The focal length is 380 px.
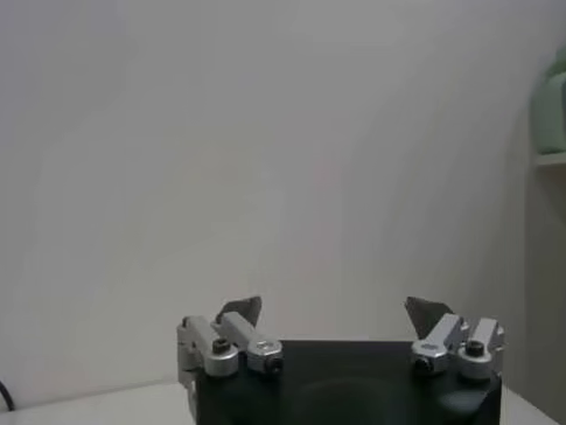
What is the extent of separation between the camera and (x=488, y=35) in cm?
60.8

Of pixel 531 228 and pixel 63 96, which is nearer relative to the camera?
pixel 63 96

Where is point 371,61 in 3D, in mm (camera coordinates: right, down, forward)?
(140, -238, 590)

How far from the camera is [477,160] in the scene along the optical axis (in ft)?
2.02

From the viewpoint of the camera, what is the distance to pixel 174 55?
1.843 feet

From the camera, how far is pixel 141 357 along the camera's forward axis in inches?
22.59

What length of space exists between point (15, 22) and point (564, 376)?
104.2 cm

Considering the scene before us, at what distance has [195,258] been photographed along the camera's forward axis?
1.899 ft

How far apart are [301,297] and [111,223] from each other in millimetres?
299

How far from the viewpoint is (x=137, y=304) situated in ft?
1.88

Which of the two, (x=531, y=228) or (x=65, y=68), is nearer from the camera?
(x=65, y=68)

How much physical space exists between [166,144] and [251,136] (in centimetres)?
12.3

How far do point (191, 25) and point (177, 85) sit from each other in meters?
0.09

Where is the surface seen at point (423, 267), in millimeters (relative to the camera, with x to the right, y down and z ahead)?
(233, 92, 616)

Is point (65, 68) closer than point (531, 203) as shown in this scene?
Yes

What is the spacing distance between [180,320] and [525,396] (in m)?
0.62

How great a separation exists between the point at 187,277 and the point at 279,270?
136mm

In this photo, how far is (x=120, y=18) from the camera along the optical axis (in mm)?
553

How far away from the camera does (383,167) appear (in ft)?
1.97

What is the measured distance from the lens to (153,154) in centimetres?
56.9

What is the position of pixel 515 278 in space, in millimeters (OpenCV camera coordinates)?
(408, 116, 633)
